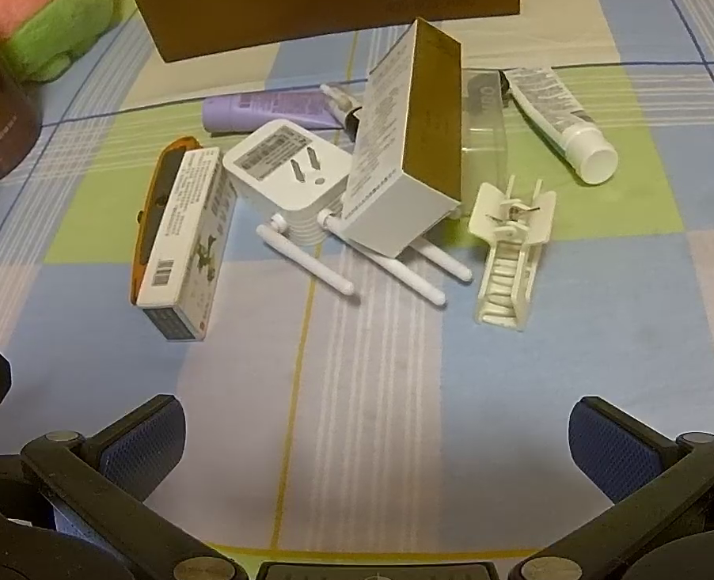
1. Judging from the image, how far is the surface at (558, 0) from the surface at (331, 368)?
A: 0.40 m
B: 0.80 m
A
2. For this photo, is the surface at (6, 179) or the surface at (537, 512) closer to the camera?
A: the surface at (537, 512)
B: the surface at (6, 179)
A
3. From where this photo was taken, how far away is the surface at (331, 368)?
A: 0.16 m
B: 0.31 m
B
4. Is the surface at (414, 258) farther from the camera than the surface at (558, 0)?
A: No
B: Yes
A
5. What's the distance from my viewpoint to the surface at (327, 153)?
A: 0.22 m
B: 0.60 m
C: 0.36 m
C
6. What distance is the surface at (476, 166) from the camera at?
A: 0.32 m
B: 0.60 m
C: 1.11 m
A
